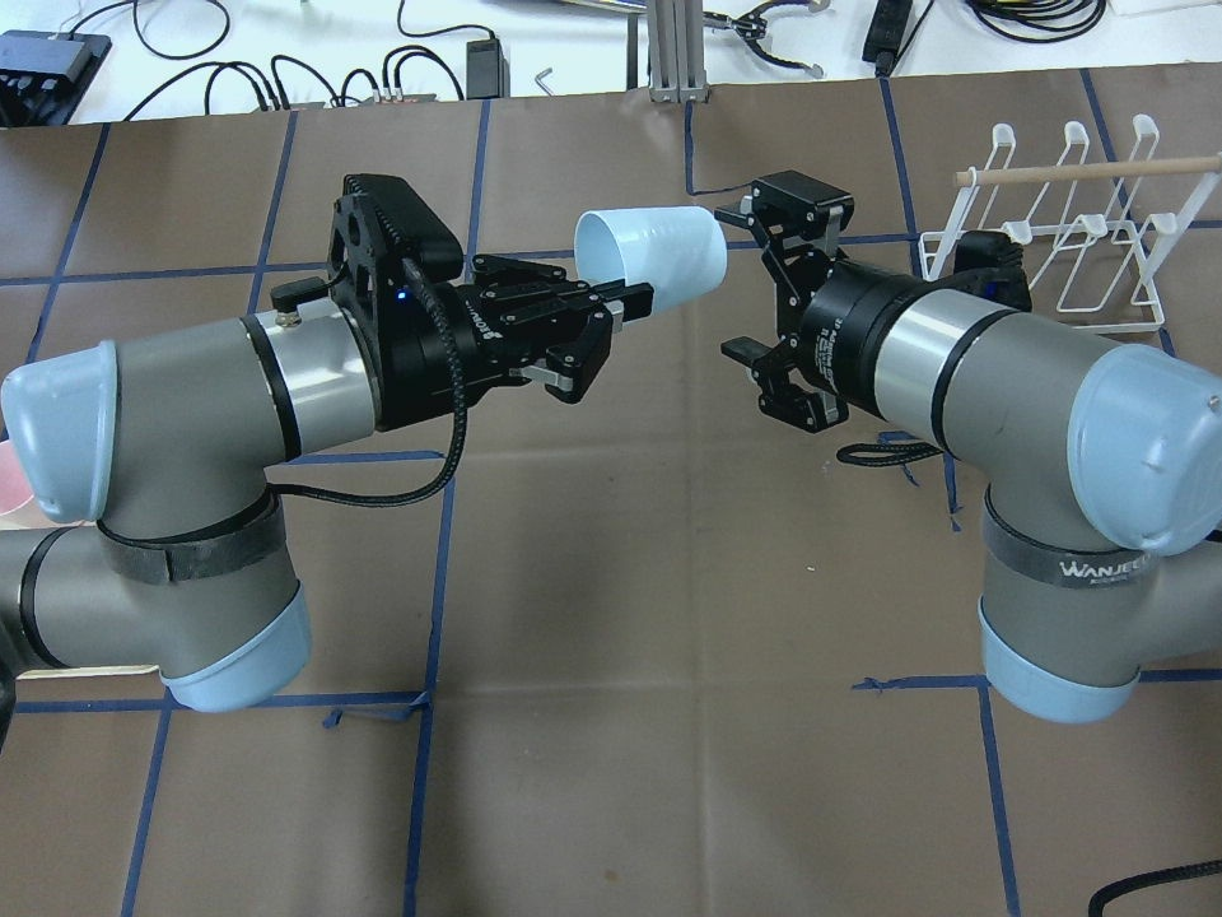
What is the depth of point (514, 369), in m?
0.49
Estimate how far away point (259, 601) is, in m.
0.45
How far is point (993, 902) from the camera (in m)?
0.71
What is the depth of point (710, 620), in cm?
80.7
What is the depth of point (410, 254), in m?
0.40
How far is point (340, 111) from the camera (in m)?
1.11
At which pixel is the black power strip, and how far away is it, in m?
(886, 26), 1.198 m
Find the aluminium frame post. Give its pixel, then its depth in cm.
(675, 56), 100.6 cm
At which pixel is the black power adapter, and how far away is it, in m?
(486, 70), 1.202 m
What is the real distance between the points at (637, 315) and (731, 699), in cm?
38.4
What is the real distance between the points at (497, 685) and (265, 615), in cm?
36.7
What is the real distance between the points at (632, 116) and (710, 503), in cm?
50.5
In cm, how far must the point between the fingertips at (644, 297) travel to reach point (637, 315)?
1.8
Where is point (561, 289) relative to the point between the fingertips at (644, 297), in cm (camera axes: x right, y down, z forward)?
-4.9, 0.0, -2.8
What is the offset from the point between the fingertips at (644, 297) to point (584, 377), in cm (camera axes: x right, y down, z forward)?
-3.2, 5.7, -6.2
